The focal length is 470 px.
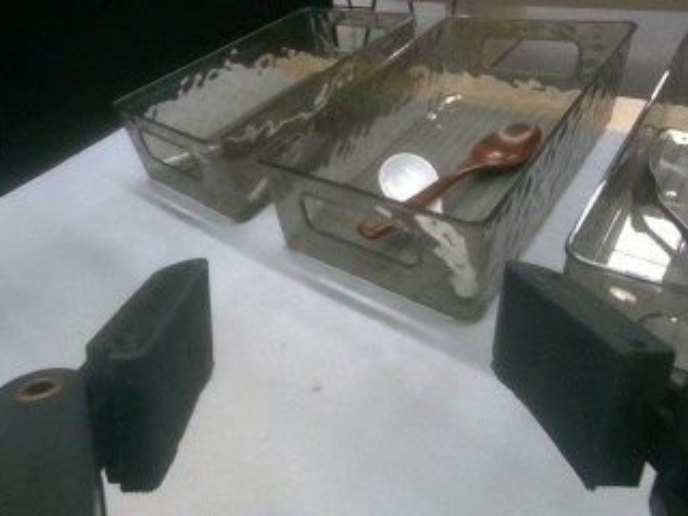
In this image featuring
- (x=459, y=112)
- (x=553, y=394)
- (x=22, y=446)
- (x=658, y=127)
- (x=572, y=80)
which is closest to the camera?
(x=22, y=446)

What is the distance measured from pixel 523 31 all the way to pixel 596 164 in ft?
0.436

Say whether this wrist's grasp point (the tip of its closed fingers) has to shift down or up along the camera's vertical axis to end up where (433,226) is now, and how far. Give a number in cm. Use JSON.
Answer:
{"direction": "up", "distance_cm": 2.2}

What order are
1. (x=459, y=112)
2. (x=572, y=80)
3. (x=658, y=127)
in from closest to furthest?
1. (x=658, y=127)
2. (x=572, y=80)
3. (x=459, y=112)

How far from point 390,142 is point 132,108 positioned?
23.7 centimetres

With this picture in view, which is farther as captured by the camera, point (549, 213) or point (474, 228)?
point (549, 213)

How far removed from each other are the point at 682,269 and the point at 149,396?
313 mm

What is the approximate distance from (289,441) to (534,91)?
0.365 meters

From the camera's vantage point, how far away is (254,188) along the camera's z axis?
0.369 m

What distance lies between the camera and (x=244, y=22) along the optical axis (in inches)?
26.07

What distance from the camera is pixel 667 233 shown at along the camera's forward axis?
0.999ft

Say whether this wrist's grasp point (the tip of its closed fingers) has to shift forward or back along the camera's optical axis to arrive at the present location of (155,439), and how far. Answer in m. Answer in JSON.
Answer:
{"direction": "back", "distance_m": 0.048}

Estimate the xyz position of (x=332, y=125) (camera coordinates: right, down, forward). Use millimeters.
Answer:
(-9, -98, 346)

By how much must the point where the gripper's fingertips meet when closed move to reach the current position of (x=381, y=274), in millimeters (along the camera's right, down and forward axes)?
(22, 3, 178)

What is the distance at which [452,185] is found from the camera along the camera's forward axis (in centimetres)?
36.6

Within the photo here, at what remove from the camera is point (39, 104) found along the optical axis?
1.718ft

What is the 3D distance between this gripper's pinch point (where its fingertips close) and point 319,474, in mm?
149

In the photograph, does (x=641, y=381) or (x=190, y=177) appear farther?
(x=190, y=177)

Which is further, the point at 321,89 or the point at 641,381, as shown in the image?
the point at 321,89

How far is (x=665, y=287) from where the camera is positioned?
181mm

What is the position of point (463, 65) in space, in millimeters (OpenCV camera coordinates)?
(112, -181, 448)

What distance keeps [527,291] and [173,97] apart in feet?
1.443

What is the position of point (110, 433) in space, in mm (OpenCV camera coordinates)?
(-32, 24, 63)

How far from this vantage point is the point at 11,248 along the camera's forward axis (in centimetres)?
39.8

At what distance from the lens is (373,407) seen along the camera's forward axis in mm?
245

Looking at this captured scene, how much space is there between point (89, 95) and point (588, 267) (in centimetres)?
58.7

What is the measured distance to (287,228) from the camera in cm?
32.6
